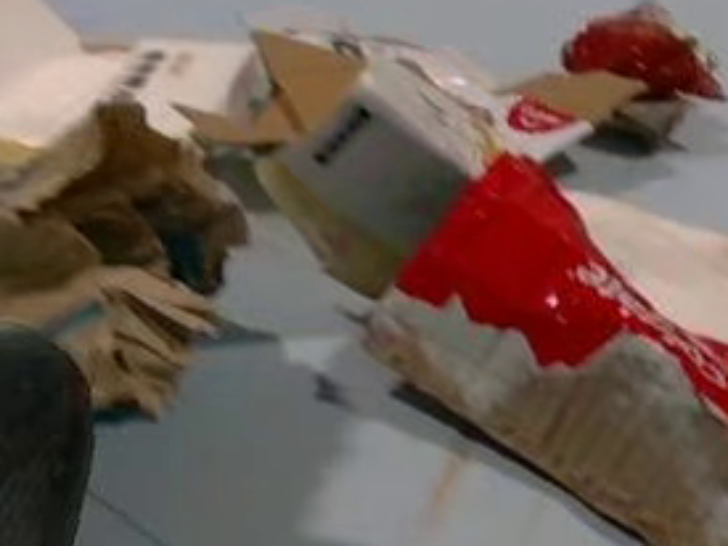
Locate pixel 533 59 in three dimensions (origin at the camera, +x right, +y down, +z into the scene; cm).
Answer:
(7.7, -9.6, 49.1)

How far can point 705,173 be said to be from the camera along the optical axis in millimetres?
404

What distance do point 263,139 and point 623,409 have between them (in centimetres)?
13.7

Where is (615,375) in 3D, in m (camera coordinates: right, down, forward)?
(0.055, 0.022, 0.232)

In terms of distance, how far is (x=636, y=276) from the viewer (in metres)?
0.30

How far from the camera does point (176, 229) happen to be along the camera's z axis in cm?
21.7

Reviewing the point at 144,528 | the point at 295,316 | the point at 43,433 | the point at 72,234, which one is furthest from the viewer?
the point at 295,316

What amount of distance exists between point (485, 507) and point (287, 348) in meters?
0.07

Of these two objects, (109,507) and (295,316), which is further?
(295,316)

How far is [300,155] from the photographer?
0.25 m

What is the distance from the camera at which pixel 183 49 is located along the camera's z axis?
14.91 inches

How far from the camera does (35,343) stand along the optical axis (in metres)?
0.09

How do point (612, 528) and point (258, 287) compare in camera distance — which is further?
point (258, 287)

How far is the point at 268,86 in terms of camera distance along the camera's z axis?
385 mm

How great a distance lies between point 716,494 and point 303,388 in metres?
0.10

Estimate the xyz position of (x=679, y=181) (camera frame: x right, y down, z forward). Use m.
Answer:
(0.116, -0.033, 0.395)

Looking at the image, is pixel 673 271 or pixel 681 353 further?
pixel 673 271

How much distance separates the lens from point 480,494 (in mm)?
230

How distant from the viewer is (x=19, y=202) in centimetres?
17.6

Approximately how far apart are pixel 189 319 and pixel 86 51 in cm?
25.2

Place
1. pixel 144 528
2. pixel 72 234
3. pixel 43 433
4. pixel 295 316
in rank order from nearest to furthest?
pixel 43 433
pixel 72 234
pixel 144 528
pixel 295 316

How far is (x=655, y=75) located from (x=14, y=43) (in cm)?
23.5

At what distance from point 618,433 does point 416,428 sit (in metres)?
0.05
